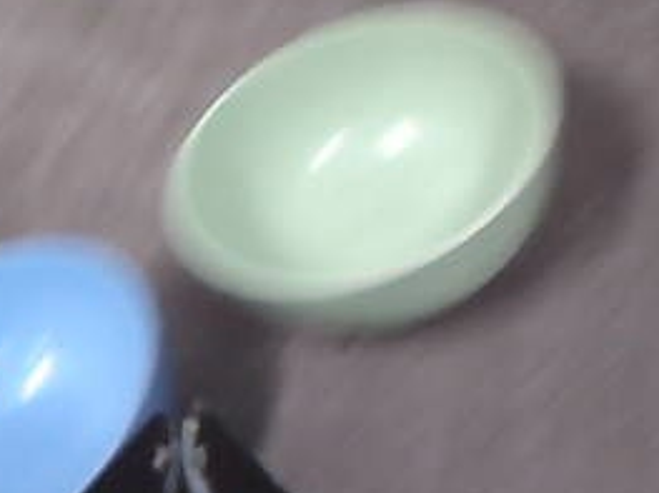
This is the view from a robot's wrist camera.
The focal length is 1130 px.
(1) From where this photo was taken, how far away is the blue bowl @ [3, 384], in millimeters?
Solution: It's 447 millimeters away.
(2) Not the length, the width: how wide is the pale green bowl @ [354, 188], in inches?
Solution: About 5.4 inches.
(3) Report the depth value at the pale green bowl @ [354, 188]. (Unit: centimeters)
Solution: That's 44.7 centimeters.
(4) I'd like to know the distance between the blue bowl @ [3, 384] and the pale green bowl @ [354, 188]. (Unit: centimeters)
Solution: Approximately 15.9 centimeters.
